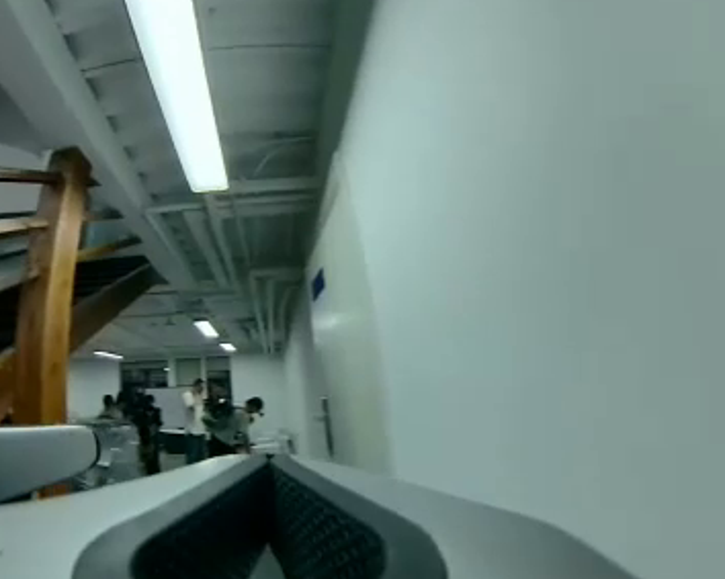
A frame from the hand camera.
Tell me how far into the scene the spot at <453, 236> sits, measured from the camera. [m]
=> 0.606m
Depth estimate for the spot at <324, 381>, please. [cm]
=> 169.1cm
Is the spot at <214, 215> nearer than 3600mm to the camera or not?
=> yes
